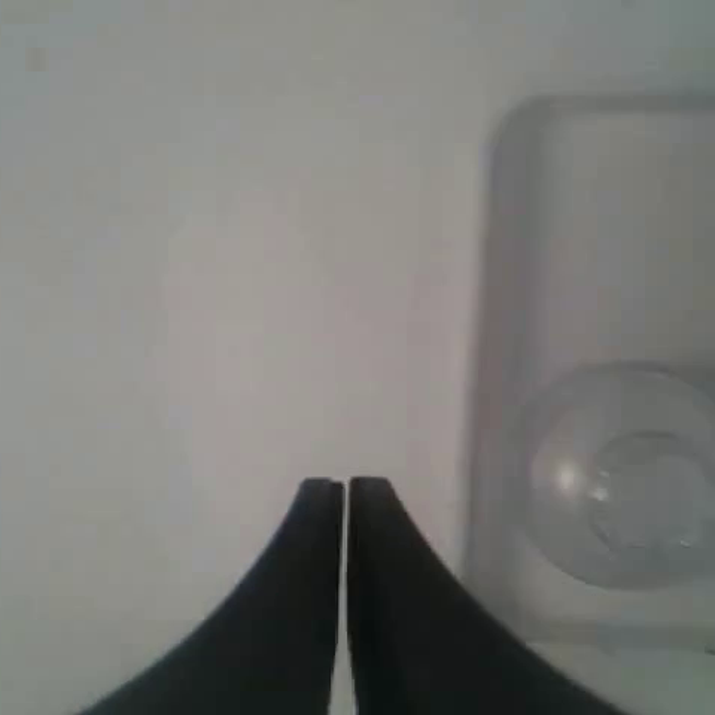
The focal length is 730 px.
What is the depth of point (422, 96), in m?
0.332
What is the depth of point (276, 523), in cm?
33.5
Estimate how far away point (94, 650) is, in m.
0.348
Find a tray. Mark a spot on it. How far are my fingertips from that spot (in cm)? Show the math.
Where the fingertips would meet: at (342, 520), depth ≈ 12.0 cm
Tray: at (648, 194), depth ≈ 31.4 cm
Ahead = object depth - fingertip depth = 31.4 - 12.0 = 19.4 cm
Right of the fingertips ≈ 13.3 cm
Down from the fingertips ≈ -8.7 cm
Distance = sqrt(ahead^2 + right^2 + down^2) = sqrt(19.4^2 + 13.3^2 + (-8.7)^2) = 25.1 cm
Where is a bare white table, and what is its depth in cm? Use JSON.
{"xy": [125, 298], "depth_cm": 35.3}
